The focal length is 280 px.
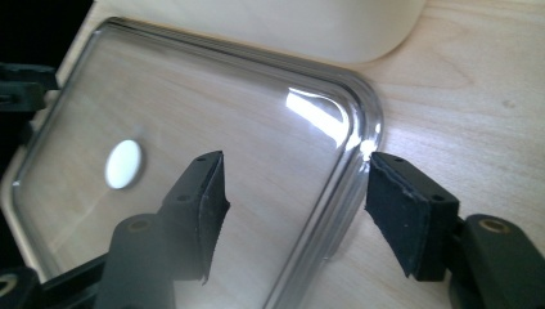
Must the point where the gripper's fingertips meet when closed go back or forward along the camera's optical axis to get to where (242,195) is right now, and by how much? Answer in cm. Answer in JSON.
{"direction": "forward", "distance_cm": 3.3}

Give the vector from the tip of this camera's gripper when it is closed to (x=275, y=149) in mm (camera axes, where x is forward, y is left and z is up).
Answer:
(30, 7, 8)

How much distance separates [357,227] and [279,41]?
0.097 meters

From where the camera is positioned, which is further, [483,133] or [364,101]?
[364,101]

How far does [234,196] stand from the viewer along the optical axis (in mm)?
147

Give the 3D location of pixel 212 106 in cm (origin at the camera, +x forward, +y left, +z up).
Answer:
(17.2, 3.6, 2.9)

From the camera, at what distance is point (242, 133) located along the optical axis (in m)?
0.155

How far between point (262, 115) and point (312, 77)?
33 mm

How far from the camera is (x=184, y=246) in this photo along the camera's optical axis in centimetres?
6.8

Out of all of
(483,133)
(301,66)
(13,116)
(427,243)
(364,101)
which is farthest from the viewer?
(13,116)

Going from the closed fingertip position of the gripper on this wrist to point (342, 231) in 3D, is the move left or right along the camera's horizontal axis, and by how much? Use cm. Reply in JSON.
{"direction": "right", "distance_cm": 2.1}

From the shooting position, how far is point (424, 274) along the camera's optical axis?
6.8 cm

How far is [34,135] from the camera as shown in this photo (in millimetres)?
294

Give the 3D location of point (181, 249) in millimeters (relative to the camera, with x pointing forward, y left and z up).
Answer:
(68, 22, -24)

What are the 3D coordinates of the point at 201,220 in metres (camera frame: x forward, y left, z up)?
(0.071, 0.018, -0.017)

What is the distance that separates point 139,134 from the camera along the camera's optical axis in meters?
0.202

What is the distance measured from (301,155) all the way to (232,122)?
0.049 meters

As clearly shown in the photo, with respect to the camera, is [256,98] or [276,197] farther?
[256,98]

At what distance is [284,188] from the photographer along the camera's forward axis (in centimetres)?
13.4

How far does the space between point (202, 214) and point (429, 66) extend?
109 millimetres

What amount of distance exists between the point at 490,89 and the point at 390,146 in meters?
0.041

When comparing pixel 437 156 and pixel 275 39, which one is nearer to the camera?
pixel 437 156

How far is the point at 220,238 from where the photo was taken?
0.475 feet

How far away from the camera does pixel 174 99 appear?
192 millimetres

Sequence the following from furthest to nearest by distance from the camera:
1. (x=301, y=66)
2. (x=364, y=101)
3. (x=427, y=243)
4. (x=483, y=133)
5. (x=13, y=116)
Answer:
(x=13, y=116) > (x=301, y=66) > (x=364, y=101) > (x=483, y=133) > (x=427, y=243)

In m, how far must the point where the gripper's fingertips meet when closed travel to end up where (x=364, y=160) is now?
0.032

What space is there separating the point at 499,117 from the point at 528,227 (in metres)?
0.038
